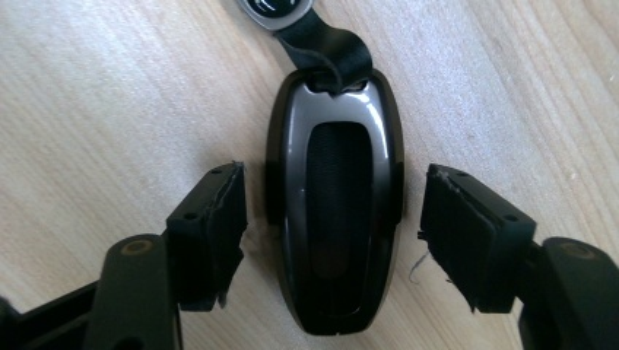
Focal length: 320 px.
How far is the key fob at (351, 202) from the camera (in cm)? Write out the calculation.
Physical span ≈ 3.5 cm
Edge pixels: (267, 202), (402, 202)
Span in the image = 402 - 267 = 135 px
Depth = focal length · physical span / span in the image = 320 · 3.5 / 135 = 8.3 cm
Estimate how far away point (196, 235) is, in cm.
6.2
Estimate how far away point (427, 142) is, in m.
0.11
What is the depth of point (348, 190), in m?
0.08
